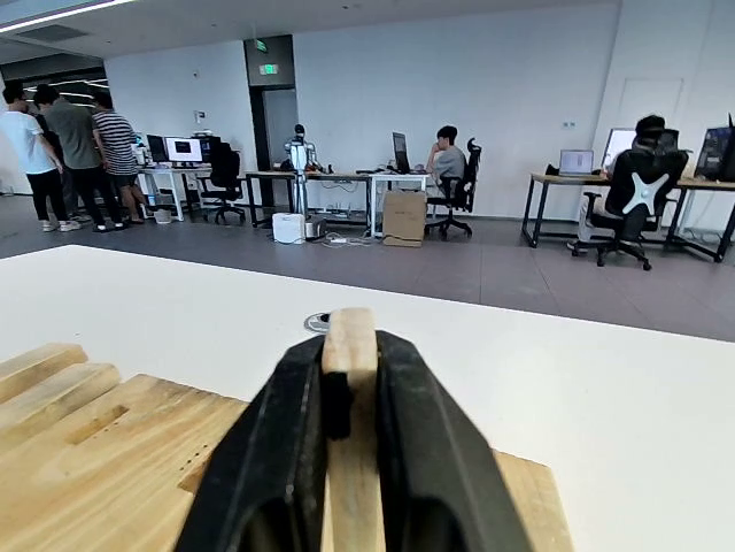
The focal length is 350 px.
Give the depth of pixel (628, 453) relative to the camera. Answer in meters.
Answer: 0.188 meters from the camera.
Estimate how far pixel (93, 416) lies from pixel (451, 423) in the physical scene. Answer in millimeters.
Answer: approx 194 millimeters
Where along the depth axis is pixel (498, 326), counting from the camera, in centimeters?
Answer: Maybe 31.7 centimeters.
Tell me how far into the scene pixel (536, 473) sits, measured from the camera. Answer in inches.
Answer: Around 6.4 inches.
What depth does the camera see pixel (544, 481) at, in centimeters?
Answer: Looks like 15.8 centimeters.
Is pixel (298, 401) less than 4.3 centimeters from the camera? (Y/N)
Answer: N.
